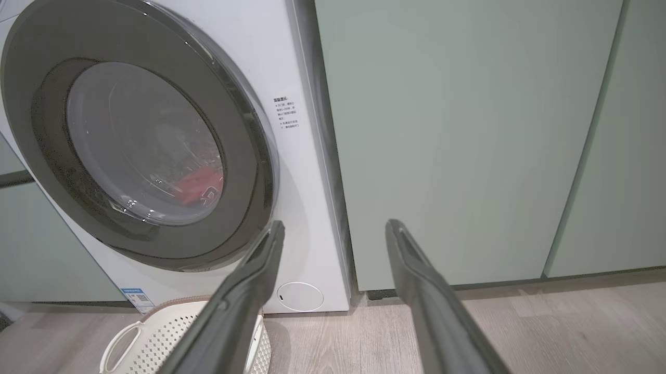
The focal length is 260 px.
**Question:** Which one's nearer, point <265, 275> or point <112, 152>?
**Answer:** Point <265, 275>.

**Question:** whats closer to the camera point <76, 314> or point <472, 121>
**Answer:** Point <472, 121>.

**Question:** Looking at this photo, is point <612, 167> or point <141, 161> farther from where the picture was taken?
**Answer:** Point <141, 161>.

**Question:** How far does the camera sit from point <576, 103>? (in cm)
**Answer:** 39.2 cm.

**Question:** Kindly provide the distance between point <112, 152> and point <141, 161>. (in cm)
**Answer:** 5.6 cm.

